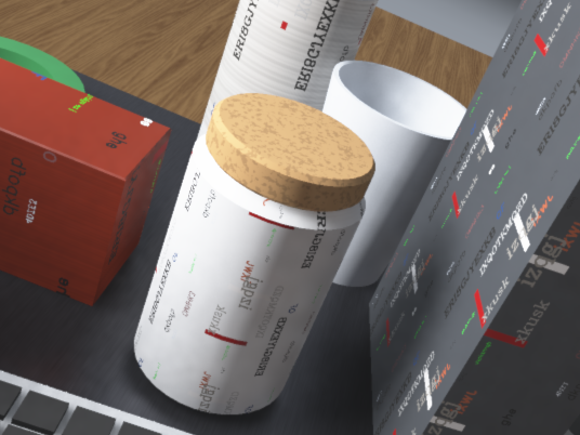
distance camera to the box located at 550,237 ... 26.2 centimeters.
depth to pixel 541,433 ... 30.8 centimeters.
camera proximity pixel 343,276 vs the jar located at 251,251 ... The jar located at 251,251.
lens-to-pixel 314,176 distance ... 29.0 centimeters.
